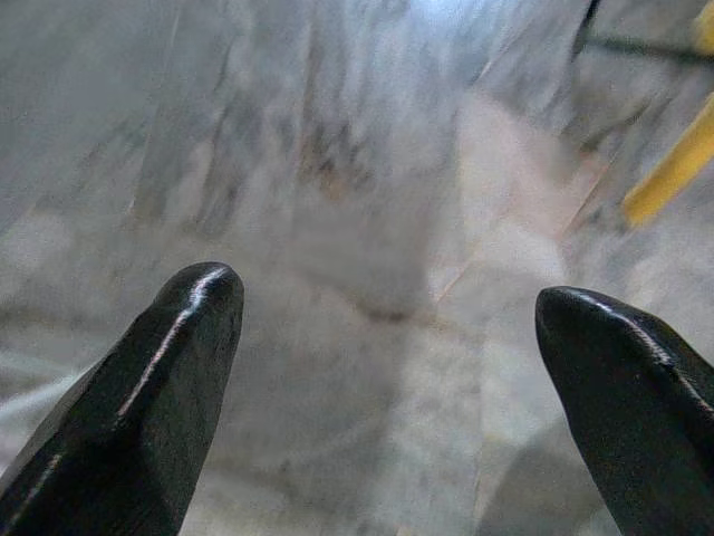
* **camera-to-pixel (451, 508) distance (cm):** 65.8
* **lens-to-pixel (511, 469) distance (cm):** 67.6
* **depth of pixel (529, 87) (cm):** 93.8
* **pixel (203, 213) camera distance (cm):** 84.5
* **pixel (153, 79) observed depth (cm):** 97.0
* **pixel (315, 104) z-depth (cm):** 93.2
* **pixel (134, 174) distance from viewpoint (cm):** 88.7
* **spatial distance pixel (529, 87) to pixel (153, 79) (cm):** 79.9
